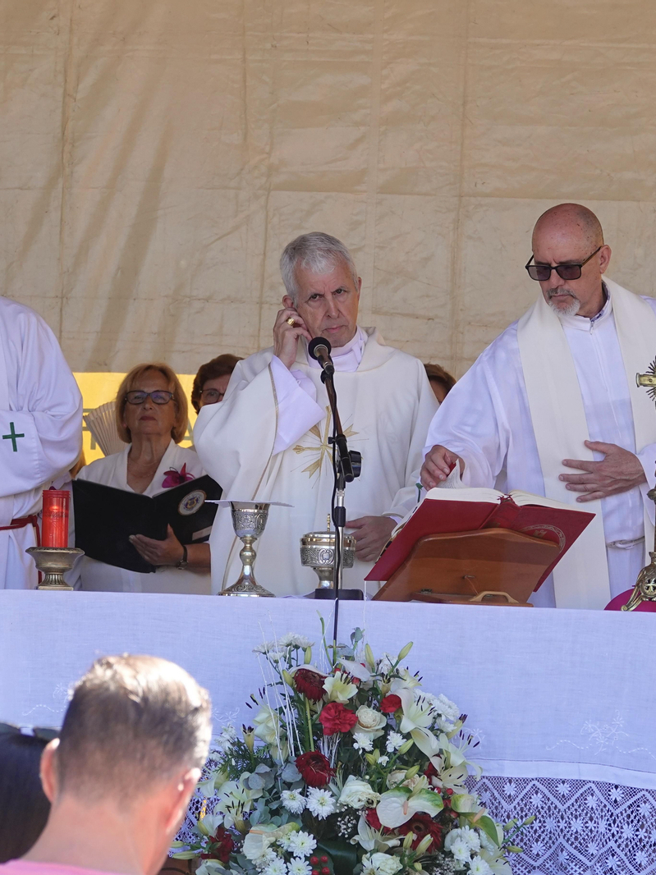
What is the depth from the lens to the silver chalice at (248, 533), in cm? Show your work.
Opposite edges: (249, 501), (246, 596)
Physical span across the view ≈ 20.9 cm
Apparent span = √((249 − 246)² + (596 − 501)²) = 95 px
Focal length ≈ 5050 px
Distance from the camera = focal length × physical span / apparent span = 5050 × 20.9 / 95 = 1111.0 cm
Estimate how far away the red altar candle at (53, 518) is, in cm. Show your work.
Opposite edges: (56, 488), (53, 548)
Physical span across the view ≈ 13.0 cm
Apparent span = √((56 − 53)² + (548 − 488)²) = 60 px
Distance from the camera = focal length × physical span / apparent span = 5050 × 13.0 / 60 = 1094.2 cm
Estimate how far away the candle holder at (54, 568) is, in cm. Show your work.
Opposite edges: (25, 551), (83, 551)
Physical span across the view ≈ 12.7 cm
Apparent span = 83 − 25 = 58 px
Distance from the camera = focal length × physical span / apparent span = 5050 × 12.7 / 58 = 1105.8 cm
